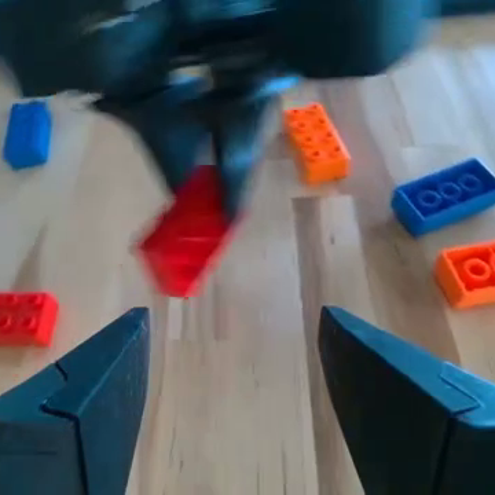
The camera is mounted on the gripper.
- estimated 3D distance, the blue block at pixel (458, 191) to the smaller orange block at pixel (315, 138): 106 millimetres
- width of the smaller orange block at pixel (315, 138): 34 millimetres
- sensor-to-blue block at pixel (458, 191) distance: 299 millimetres
